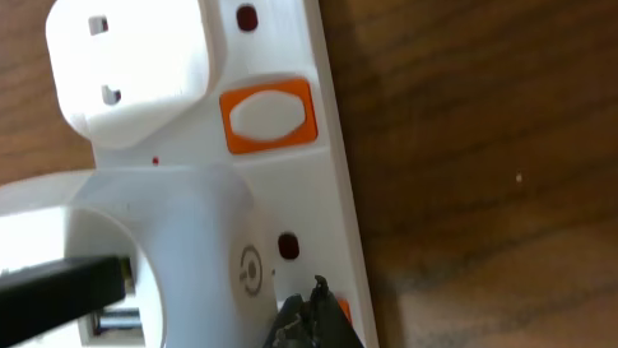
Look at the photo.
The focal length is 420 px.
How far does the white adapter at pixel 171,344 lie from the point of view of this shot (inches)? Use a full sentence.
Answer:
The z-distance from the camera to the white adapter at pixel 171,344 is 2.8 in.
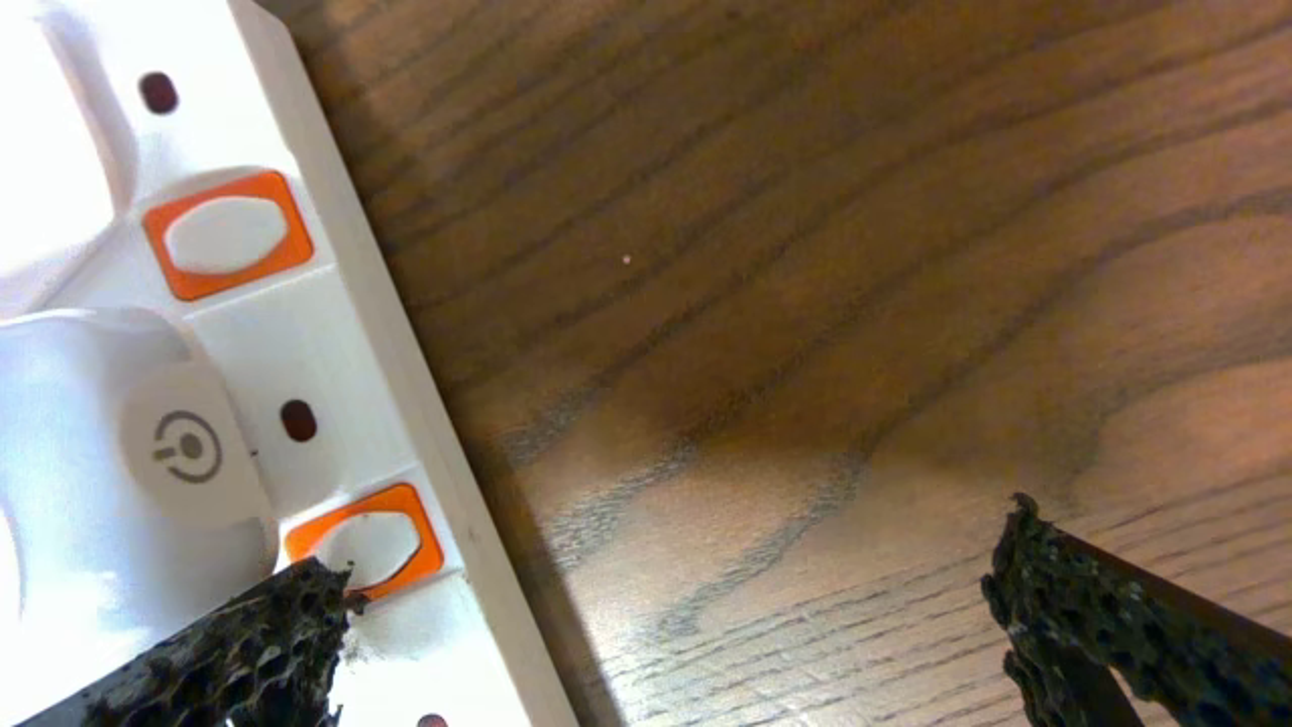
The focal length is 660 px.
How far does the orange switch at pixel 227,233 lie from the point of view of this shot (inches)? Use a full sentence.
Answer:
The z-distance from the camera to the orange switch at pixel 227,233 is 4.0 in.
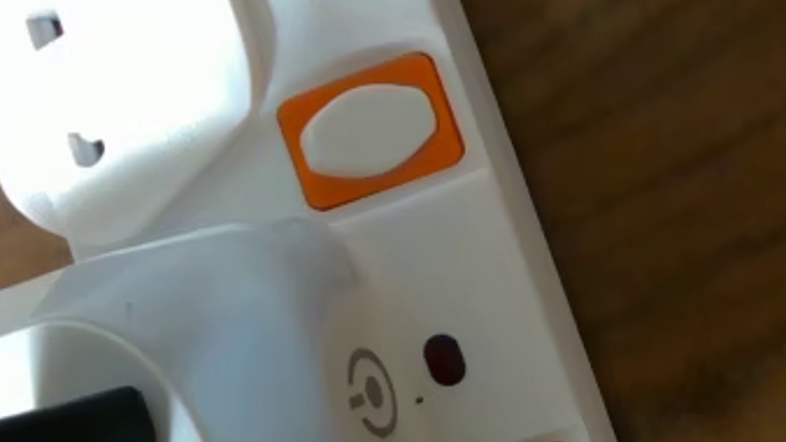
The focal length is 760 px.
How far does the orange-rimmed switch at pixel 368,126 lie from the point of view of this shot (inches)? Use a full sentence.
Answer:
The z-distance from the camera to the orange-rimmed switch at pixel 368,126 is 3.9 in.
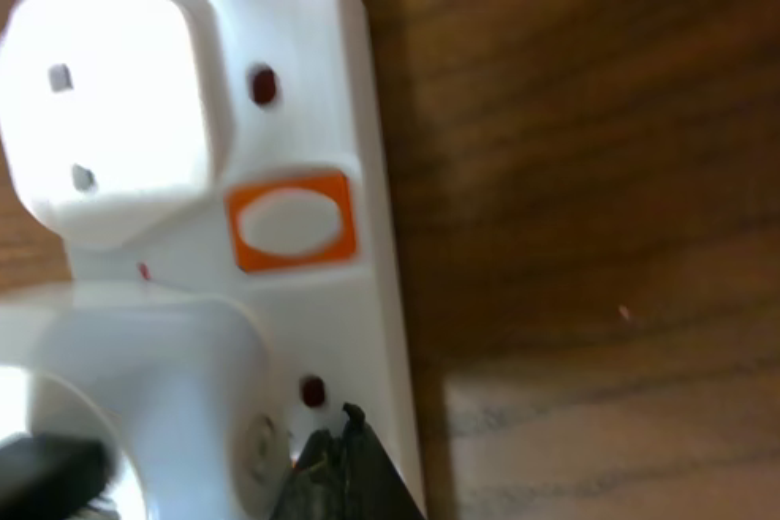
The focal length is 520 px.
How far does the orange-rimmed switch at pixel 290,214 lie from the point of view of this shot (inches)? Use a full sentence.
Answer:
The z-distance from the camera to the orange-rimmed switch at pixel 290,214 is 3.5 in.
